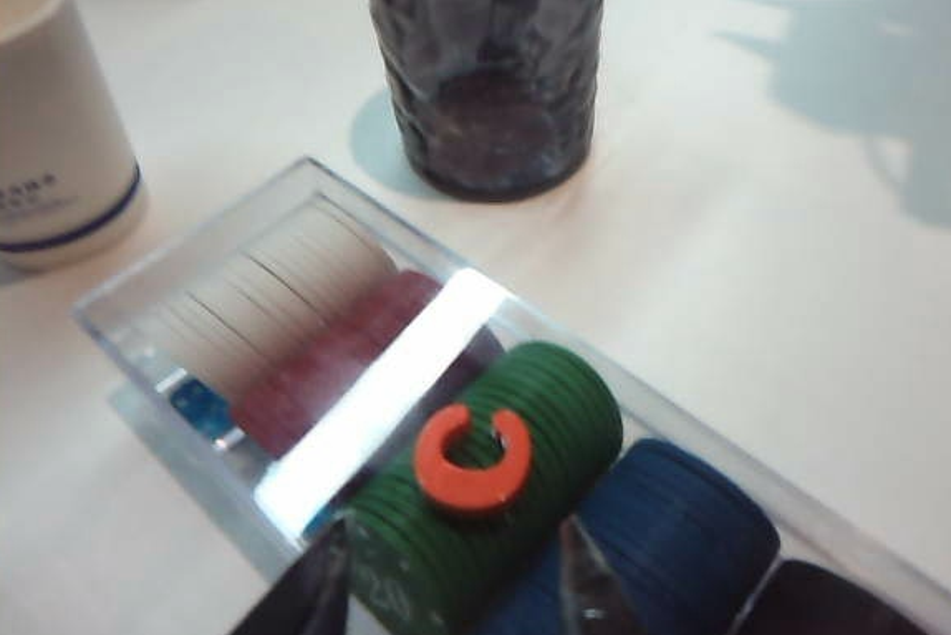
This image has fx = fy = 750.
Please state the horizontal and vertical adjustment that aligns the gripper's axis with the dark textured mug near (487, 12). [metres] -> Move the gripper 0.004 metres to the left and 0.036 metres up.
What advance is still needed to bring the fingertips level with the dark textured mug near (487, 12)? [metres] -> About 0.149 metres along the axis.
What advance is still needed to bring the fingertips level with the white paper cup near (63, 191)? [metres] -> About 0.142 metres along the axis.
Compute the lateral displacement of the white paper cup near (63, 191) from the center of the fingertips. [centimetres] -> Estimate: 13.2 centimetres to the left.
